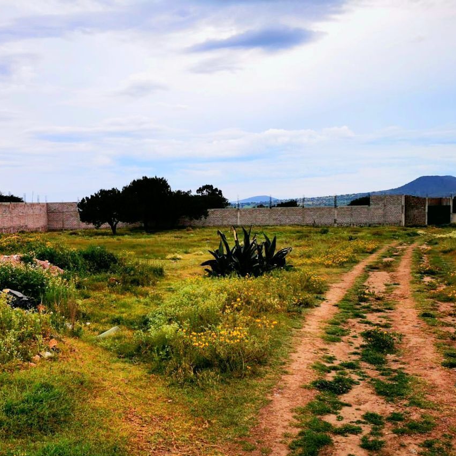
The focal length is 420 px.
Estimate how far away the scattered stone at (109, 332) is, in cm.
737.1
